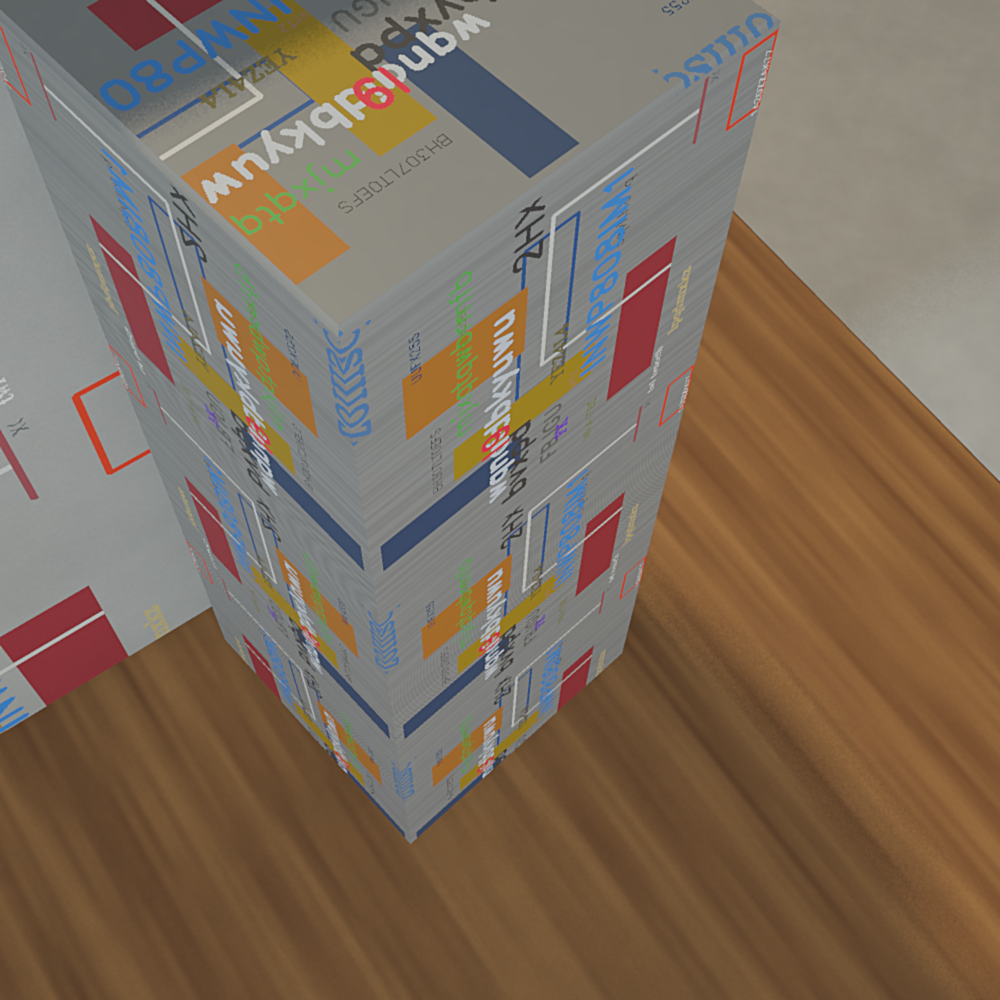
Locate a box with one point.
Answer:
(402, 325)

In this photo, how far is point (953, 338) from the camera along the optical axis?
1290mm

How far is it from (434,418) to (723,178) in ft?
0.18

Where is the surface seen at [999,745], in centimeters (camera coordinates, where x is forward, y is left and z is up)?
(34.2, -12.5, -6.1)

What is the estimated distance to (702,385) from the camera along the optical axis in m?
0.39

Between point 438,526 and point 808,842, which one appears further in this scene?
point 808,842

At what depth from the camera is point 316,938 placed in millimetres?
316

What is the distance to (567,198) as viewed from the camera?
6.41 inches

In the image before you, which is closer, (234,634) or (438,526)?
(438,526)

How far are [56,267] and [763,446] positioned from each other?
214 mm

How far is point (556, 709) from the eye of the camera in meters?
0.34

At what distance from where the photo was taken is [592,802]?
1.092 ft

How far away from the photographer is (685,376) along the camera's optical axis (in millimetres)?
239

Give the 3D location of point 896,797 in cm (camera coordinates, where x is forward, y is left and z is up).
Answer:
(33.5, -9.7, -7.3)

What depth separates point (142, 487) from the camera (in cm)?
29.5

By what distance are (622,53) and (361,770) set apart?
19.3 cm

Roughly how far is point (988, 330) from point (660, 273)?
3.897 ft

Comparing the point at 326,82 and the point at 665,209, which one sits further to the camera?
the point at 665,209
